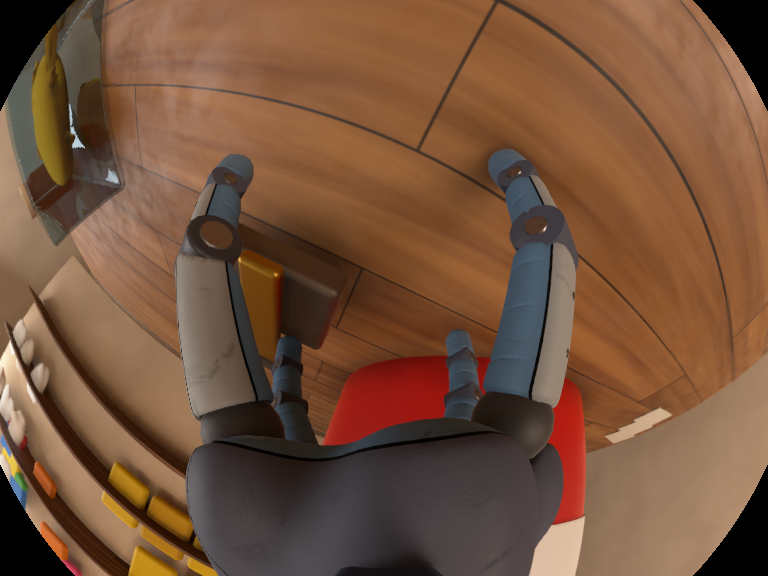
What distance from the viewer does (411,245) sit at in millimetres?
155

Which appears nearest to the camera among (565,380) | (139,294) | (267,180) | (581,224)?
(581,224)

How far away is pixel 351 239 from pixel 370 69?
4.10 inches

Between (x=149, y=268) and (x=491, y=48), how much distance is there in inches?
19.93

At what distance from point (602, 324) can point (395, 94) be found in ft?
0.709

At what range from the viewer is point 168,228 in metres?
0.210

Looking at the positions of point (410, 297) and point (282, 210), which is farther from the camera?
point (410, 297)

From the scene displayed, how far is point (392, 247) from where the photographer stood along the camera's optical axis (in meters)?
0.159

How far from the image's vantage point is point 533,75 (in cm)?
7.0

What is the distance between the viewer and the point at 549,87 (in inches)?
2.79

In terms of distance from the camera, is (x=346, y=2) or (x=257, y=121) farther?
(x=257, y=121)

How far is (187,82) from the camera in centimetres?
9.6

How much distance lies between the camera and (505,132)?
9.4 cm

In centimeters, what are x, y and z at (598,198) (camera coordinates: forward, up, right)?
(9.6, 4.8, 11.5)

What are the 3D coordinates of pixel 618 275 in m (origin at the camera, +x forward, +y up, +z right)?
(0.120, 0.008, 0.158)

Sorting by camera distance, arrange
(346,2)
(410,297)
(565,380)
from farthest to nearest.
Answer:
1. (565,380)
2. (410,297)
3. (346,2)

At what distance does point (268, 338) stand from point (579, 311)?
0.233 meters

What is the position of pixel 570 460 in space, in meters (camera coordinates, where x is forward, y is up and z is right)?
(0.148, -0.156, 0.168)

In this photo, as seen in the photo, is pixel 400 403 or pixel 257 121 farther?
pixel 400 403

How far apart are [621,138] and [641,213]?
48 millimetres

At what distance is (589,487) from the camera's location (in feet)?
3.411

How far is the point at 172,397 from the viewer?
2.535ft

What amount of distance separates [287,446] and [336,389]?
0.365 m
